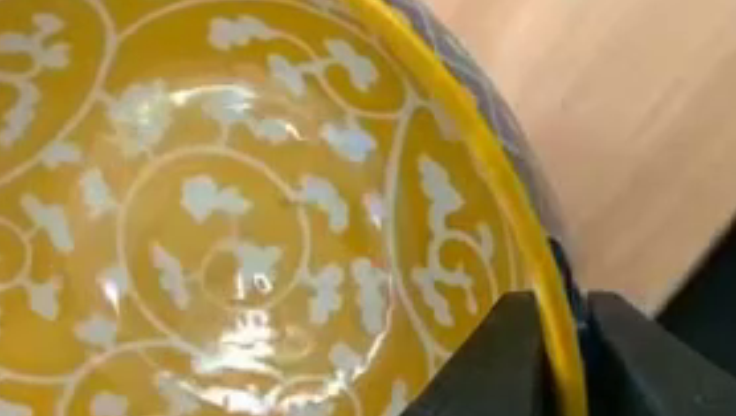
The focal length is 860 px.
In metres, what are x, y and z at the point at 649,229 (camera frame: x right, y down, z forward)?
(0.083, 0.006, 0.245)

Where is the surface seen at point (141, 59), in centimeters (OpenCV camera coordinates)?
(-3.6, -2.4, 14.4)

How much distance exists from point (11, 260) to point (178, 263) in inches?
1.08

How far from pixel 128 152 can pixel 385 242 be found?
0.047m

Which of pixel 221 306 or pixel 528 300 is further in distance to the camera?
pixel 221 306

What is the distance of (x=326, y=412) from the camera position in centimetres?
14.8

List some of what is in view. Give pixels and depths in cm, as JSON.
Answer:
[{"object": "yellow bowl", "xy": [83, 200], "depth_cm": 15.5}]

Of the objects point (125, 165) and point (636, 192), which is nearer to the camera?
point (125, 165)

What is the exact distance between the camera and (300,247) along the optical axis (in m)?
0.150

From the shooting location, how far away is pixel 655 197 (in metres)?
0.244

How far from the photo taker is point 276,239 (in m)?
0.151

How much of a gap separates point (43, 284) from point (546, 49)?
165 millimetres

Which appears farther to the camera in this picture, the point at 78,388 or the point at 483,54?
the point at 483,54

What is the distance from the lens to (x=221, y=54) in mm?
142

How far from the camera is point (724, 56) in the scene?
0.758 feet

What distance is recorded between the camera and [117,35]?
14.1cm

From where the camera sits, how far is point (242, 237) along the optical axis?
0.500 ft
